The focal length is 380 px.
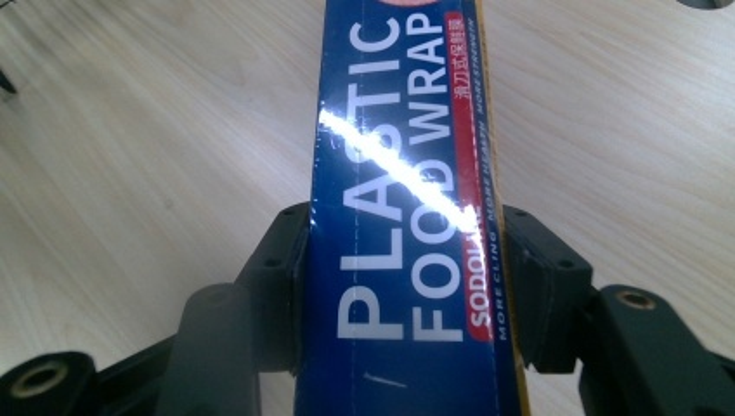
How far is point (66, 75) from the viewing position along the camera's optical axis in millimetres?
268

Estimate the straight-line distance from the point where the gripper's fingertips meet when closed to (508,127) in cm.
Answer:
15.4

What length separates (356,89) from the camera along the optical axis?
86mm

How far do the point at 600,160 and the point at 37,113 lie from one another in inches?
14.48

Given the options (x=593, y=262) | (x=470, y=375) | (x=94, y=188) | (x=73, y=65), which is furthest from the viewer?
(x=73, y=65)

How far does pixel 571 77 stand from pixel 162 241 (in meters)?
0.273

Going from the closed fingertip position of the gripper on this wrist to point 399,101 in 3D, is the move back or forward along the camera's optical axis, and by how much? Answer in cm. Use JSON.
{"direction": "back", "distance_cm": 3.0}

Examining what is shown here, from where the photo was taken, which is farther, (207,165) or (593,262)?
(207,165)

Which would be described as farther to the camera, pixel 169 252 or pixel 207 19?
pixel 207 19

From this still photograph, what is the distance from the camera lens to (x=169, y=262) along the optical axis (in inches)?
8.39

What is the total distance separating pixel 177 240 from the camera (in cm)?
21.8

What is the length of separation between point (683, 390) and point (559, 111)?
0.719 ft

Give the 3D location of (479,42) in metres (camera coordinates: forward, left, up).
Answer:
(0.087, -0.026, 0.038)

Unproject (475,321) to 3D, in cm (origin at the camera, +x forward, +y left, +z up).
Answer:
(6.3, -1.8, -1.9)

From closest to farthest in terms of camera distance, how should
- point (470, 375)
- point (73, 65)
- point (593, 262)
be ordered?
point (470, 375) → point (593, 262) → point (73, 65)

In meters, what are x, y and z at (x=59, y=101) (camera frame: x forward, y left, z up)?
(0.260, 0.213, 0.074)

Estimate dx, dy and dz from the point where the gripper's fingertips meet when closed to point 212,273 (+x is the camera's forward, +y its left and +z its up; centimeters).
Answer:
(9.7, 9.5, -3.0)

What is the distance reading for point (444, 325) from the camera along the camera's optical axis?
0.064m

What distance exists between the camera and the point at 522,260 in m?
0.073

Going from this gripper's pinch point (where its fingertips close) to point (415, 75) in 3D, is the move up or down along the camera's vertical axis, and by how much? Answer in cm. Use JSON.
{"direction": "up", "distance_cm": 3.6}

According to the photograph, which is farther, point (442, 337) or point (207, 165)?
point (207, 165)

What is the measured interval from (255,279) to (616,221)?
213mm

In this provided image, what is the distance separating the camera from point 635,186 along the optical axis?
0.702 ft

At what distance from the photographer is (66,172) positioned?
0.782 feet

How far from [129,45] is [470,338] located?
1.048 feet

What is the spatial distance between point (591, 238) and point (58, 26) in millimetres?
400

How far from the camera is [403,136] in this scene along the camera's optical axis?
7.9 centimetres
